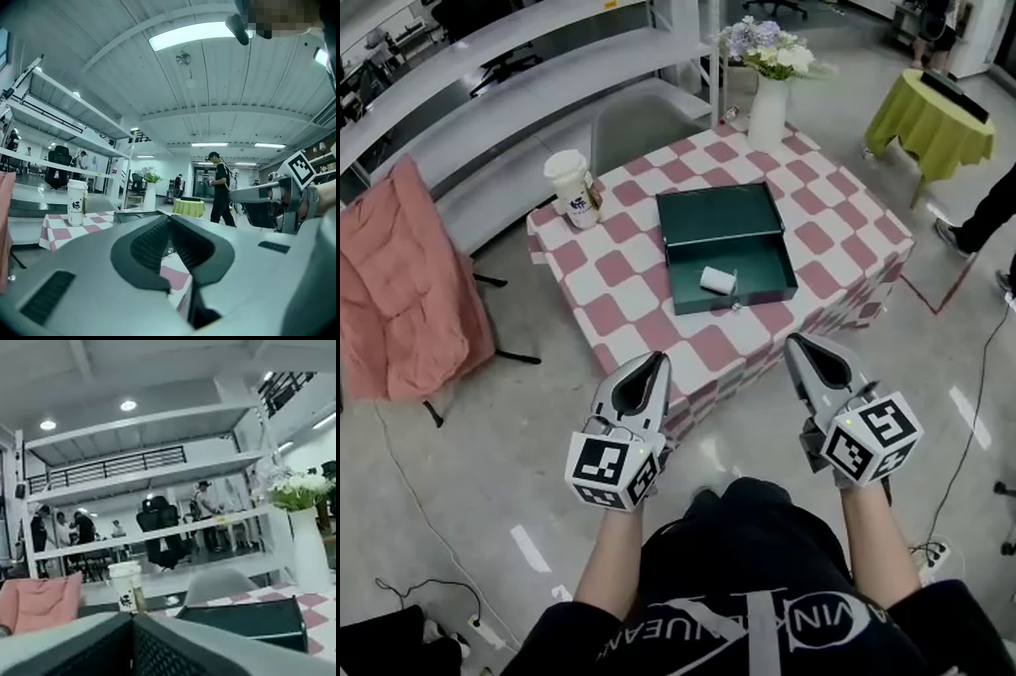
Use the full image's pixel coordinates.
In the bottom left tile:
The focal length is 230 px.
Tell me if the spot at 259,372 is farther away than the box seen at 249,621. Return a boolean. true
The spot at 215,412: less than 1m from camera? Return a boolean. false
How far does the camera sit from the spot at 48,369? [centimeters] approximately 194.9cm
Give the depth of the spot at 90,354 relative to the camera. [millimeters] approximately 1952mm
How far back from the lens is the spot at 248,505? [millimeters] approximately 4321mm
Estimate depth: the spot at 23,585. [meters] approximately 1.328m
